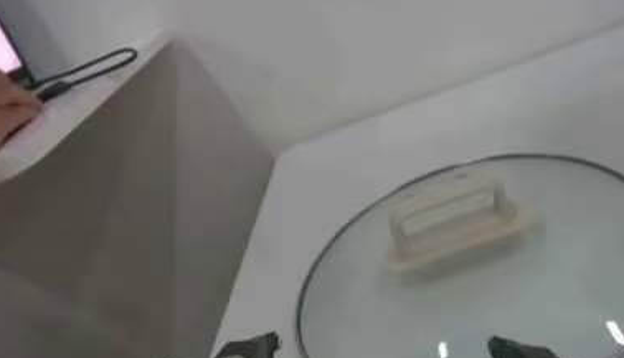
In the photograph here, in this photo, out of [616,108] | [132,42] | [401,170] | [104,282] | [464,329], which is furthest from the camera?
[104,282]

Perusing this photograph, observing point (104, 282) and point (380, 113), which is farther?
point (104, 282)

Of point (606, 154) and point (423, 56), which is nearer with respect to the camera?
point (606, 154)

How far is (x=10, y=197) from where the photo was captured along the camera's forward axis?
0.843m

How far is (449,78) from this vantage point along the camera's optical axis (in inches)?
27.03

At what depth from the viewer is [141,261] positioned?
2.886ft

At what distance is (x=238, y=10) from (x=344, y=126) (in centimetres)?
19.3

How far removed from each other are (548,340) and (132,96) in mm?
607

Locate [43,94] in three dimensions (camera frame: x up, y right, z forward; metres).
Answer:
(0.082, -0.263, 0.567)

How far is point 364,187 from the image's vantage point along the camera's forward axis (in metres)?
0.568

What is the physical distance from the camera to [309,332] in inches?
16.48

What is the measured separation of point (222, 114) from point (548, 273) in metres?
0.505

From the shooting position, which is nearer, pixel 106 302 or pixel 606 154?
pixel 606 154

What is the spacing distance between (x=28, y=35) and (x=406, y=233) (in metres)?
0.579

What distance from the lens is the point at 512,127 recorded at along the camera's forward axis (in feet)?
1.779

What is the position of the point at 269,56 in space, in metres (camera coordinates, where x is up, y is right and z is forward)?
(0.153, -0.051, 0.703)

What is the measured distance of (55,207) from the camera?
2.775 ft

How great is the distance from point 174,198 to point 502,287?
0.565m

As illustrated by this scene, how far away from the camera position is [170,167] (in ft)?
2.606

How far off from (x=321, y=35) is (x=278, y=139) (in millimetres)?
155

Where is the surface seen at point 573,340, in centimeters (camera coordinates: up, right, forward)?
(-9.8, 15.9, 31.0)

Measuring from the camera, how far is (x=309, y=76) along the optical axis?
710 millimetres

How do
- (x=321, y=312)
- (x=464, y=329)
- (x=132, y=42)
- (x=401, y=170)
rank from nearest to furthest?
1. (x=464, y=329)
2. (x=321, y=312)
3. (x=401, y=170)
4. (x=132, y=42)
